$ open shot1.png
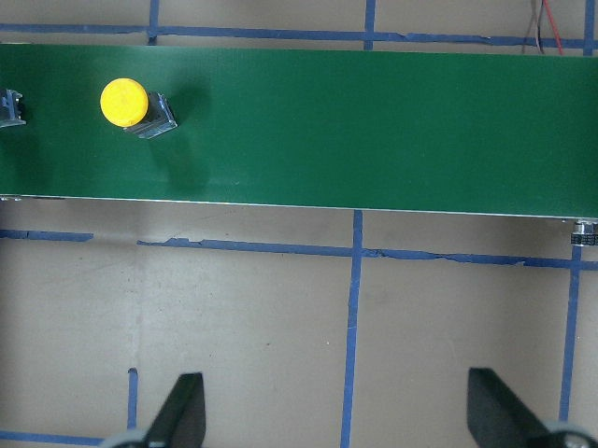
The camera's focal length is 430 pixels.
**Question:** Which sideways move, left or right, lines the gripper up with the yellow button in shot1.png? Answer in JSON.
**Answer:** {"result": "left"}

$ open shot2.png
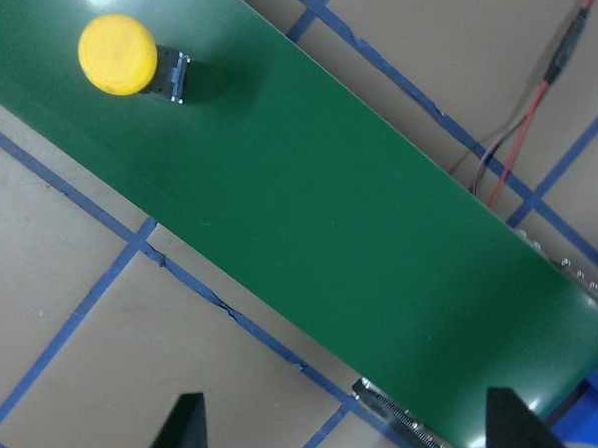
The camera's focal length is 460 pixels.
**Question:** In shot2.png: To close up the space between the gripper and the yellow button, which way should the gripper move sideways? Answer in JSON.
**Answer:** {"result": "left"}

